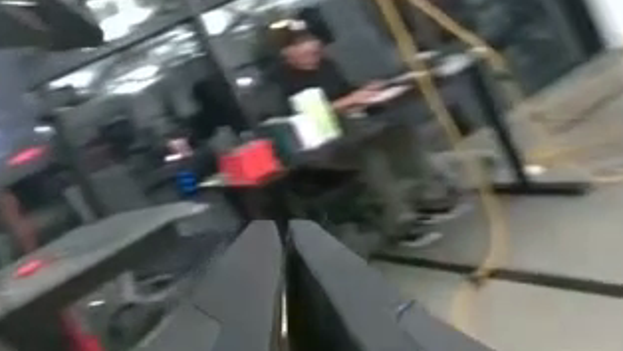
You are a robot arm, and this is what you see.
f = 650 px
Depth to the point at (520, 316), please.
8.1 ft.

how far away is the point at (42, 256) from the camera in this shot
4.9 ft.

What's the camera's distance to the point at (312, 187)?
11.9 ft.

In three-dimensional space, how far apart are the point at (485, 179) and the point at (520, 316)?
5.3 ft.

